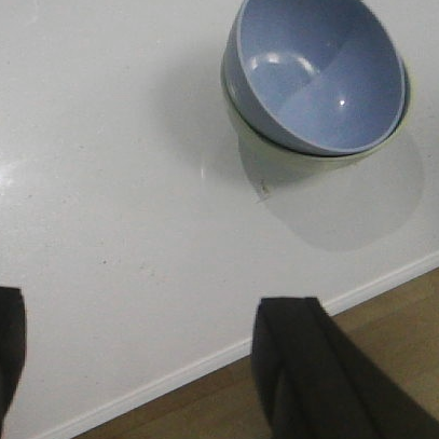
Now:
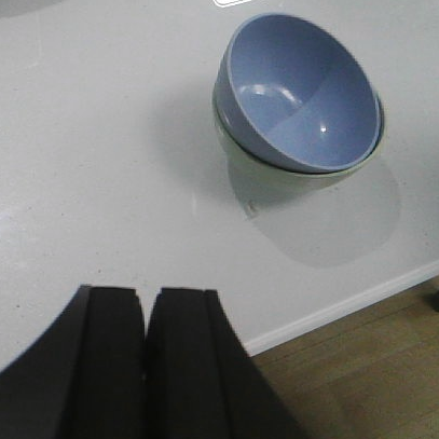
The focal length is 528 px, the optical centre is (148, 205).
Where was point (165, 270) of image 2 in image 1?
[174, 259]
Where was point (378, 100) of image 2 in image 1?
[403, 68]
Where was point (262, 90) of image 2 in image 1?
[276, 57]
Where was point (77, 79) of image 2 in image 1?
[74, 48]
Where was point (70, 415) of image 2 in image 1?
on the gripper
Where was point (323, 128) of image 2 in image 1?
[341, 101]
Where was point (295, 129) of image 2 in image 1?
[311, 100]
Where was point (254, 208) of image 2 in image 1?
[266, 189]
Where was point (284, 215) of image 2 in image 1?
[298, 195]
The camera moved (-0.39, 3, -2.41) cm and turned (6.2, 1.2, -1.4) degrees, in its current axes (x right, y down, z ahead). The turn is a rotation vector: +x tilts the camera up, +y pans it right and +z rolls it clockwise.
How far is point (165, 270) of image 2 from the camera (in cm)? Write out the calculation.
Same point in image 1: (174, 259)
Lens distortion: small
Corrected for the turn = (174, 259) rotated by (-6.2, -1.2, 1.4) degrees = (161, 318)
Disparity in y = 318 - 270 = 48 px
Pixels from centre = 318 - 205 = 113 px
Depth = (focal length * move down - pixels from centre * move ahead) / disparity = (528 * 3 - 113 * (-2.41)) / 48 = (1584 - (-272.33)) / 48 = 1856.33 / 48 = 38.7 cm
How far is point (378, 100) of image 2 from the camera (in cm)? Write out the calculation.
Same point in image 1: (403, 68)
Lens distortion: small
Corrected for the turn = (403, 68) rotated by (-6.2, -1.2, 1.4) degrees = (387, 134)
Disparity in y = 134 - 100 = 34 px
Pixels from centre = 134 - 205 = -71 px
Depth = (focal length * move down - pixels from centre * move ahead) / disparity = (528 * 3 - (-71) * (-2.41)) / 34 = (1584 - 171.11) / 34 = 1412.89 / 34 = 41.6 cm
